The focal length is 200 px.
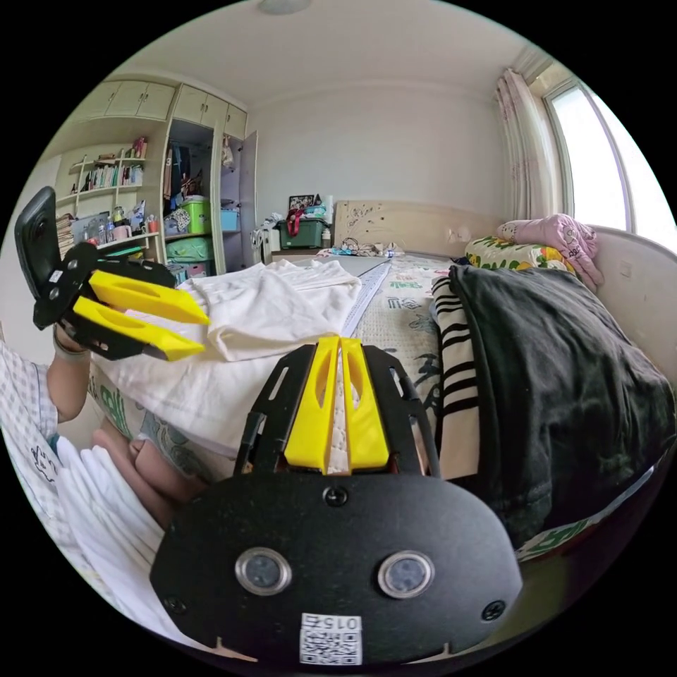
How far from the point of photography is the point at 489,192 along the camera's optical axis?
1691 millimetres

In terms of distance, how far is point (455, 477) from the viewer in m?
0.097

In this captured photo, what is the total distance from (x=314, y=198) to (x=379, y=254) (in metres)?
1.404

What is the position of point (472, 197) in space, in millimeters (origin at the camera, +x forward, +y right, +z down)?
(1802, 1710, -1860)

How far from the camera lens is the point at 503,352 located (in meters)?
0.139

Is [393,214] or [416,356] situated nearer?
[416,356]

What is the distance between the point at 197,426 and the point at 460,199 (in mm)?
3060

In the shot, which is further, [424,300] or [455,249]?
[455,249]

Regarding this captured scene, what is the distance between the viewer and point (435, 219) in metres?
2.047

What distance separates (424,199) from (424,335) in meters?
2.642

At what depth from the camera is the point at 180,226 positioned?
66.94 inches

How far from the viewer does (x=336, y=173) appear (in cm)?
208.1

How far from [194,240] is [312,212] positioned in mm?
1558

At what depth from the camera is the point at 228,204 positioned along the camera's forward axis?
2370 mm

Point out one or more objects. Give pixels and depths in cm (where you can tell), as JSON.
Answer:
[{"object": "headboard", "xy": [416, 221], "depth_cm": 211.4}, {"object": "shirt", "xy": [276, 310]}, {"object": "black garment", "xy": [564, 374]}, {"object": "green box", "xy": [305, 231], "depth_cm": 218.1}, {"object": "bed", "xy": [405, 310], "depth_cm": 39.0}]

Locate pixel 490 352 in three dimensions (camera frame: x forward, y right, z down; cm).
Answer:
(14.9, 13.7, 0.8)

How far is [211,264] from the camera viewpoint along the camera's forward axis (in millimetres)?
2359

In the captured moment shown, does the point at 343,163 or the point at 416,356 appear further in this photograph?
the point at 343,163
